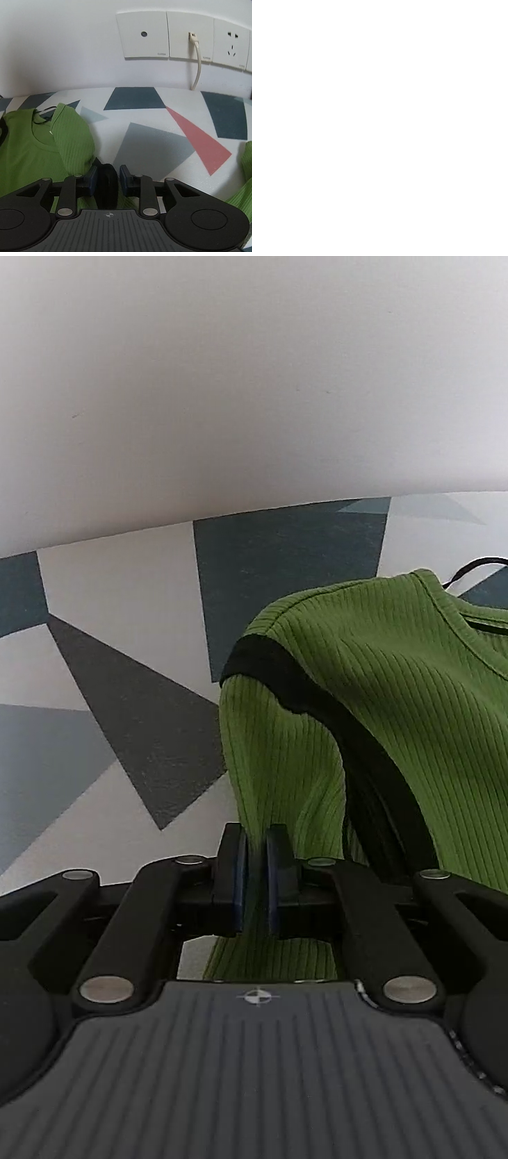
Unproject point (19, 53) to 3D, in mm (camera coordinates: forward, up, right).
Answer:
(272, 199, -268)

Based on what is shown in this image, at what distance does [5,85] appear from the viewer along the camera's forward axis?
358 mm

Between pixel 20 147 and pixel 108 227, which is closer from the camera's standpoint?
pixel 108 227

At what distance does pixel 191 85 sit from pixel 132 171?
0.219 m

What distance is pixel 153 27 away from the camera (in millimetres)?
210

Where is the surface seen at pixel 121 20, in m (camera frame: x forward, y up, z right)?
(0.210, 0.186, -0.002)

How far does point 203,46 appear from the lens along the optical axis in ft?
0.693

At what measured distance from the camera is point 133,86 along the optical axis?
310mm

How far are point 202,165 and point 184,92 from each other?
156mm

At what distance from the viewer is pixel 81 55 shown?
27.3 cm

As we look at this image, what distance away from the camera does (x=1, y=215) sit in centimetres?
3.6

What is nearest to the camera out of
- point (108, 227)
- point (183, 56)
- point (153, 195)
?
point (108, 227)

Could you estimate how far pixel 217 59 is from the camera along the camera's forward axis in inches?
8.66

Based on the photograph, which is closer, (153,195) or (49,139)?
(153,195)

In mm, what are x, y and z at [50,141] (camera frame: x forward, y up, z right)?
(182, -20, -103)

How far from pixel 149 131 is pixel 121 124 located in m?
0.046

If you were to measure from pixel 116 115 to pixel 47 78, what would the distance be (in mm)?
224

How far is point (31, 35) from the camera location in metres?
0.238

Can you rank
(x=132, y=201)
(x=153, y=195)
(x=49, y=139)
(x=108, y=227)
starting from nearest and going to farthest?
1. (x=108, y=227)
2. (x=153, y=195)
3. (x=132, y=201)
4. (x=49, y=139)

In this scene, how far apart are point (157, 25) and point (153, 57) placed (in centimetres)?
6.7

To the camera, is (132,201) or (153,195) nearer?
(153,195)

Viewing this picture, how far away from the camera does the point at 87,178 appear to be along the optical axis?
0.307ft

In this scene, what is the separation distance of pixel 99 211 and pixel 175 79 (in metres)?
0.282
